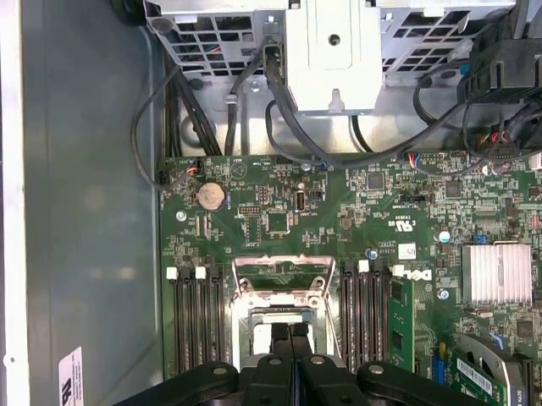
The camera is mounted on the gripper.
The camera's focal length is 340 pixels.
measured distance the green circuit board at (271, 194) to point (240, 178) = 26 mm.
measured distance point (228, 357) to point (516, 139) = 269 mm.
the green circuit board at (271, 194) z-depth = 252 mm.
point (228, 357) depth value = 251 mm.
